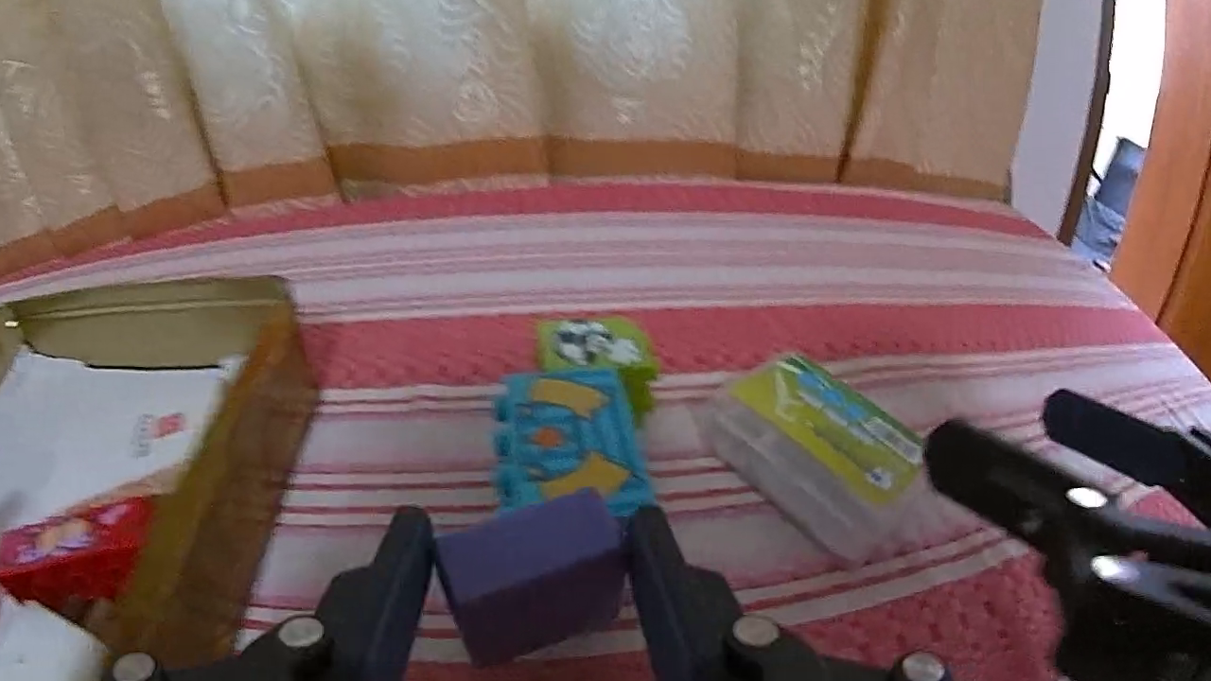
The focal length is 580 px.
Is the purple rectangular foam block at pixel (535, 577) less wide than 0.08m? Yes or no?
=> yes
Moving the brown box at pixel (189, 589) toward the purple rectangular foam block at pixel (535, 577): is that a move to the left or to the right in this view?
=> right
